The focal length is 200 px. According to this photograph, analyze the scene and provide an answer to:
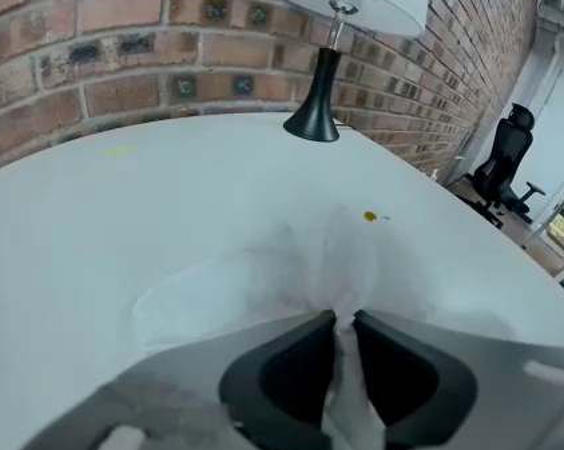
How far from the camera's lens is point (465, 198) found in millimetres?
1678

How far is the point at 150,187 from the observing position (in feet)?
0.595

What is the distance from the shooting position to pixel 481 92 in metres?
0.759

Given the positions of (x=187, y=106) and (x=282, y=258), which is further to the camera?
(x=187, y=106)

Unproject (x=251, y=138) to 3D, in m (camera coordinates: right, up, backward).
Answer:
(-0.046, 0.120, -0.275)

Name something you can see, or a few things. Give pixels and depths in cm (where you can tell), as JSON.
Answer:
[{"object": "tissue", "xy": [263, 282], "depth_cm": 13.5}, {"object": "table", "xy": [50, 220]}]

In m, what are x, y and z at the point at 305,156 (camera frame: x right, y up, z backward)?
(0.028, 0.089, -0.253)

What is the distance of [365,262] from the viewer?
0.137 m

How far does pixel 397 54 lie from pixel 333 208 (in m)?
0.556

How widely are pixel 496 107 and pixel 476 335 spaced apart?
8.527 ft

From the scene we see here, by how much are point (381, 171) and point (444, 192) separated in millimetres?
108

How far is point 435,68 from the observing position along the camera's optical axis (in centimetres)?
46.7

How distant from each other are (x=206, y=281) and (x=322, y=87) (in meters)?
0.297

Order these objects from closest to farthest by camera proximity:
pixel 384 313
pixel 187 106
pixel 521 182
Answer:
1. pixel 384 313
2. pixel 187 106
3. pixel 521 182

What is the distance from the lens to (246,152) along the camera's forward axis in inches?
9.55

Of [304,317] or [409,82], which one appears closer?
[304,317]

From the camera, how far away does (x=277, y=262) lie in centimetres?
14.2

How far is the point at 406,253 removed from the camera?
5.93 inches
